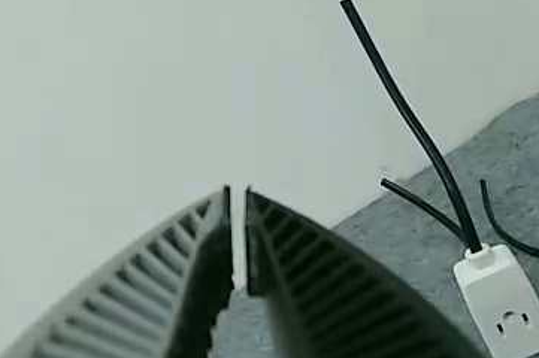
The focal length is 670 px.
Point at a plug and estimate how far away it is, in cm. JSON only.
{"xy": [500, 296], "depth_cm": 29.9}
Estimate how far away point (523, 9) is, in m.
0.553
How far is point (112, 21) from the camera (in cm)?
45.6
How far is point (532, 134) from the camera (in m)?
0.495
